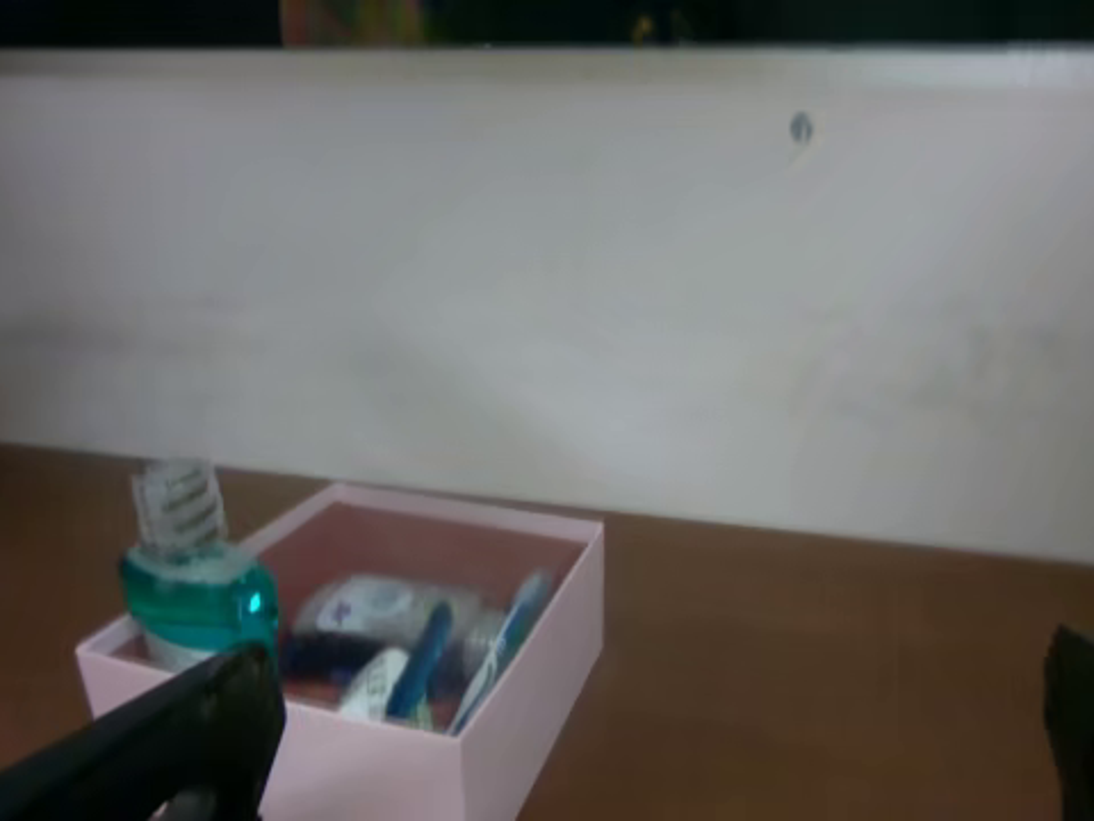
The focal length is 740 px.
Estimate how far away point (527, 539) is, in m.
0.474
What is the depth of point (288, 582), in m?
0.461
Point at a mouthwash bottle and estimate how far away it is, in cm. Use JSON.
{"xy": [194, 582], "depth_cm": 31.2}
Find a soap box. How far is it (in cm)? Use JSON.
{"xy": [361, 771], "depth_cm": 30.1}
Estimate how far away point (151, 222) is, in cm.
67.6
